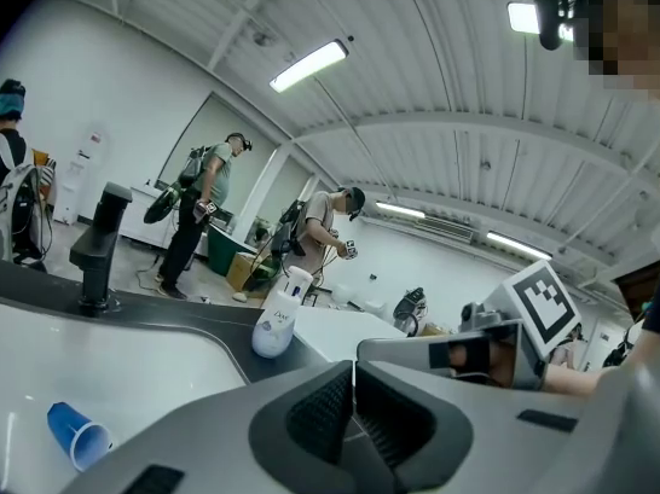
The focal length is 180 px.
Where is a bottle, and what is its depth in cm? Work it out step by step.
Pixel: (273, 332)
Edge pixels: (260, 316), (292, 324)
Apparent span = sqrt((292 - 260)**2 + (324 - 316)**2) = 33 px
True span ~ 5.5 cm
Depth = focal length * true span / apparent span = 180 * 5.5 / 33 = 30.0 cm
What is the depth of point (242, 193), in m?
2.984
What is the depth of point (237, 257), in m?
2.502
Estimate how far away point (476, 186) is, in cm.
228.4
